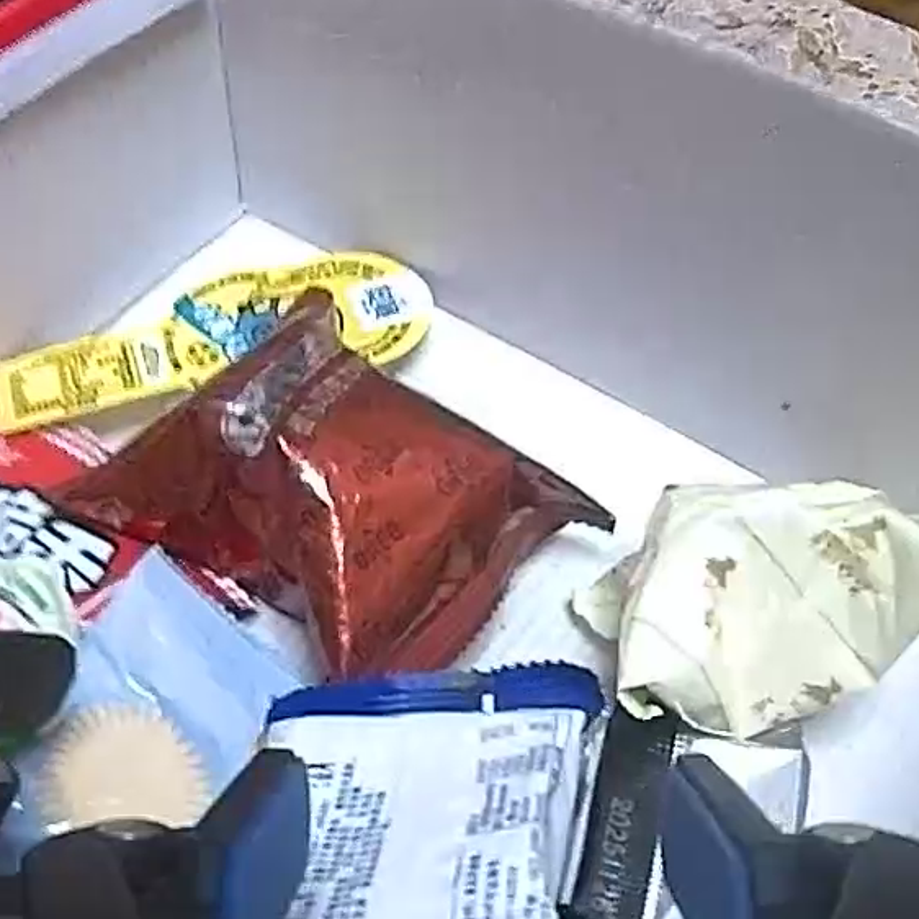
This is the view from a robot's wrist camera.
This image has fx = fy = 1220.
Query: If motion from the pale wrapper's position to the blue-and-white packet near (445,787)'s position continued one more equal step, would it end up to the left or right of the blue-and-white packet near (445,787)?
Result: left
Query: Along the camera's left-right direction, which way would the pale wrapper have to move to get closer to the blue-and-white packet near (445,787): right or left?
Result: left
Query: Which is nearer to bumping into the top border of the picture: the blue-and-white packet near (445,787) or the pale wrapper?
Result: the pale wrapper
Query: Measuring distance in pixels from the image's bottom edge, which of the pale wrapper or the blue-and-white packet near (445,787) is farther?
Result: the pale wrapper
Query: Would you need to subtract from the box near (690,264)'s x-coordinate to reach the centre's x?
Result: yes
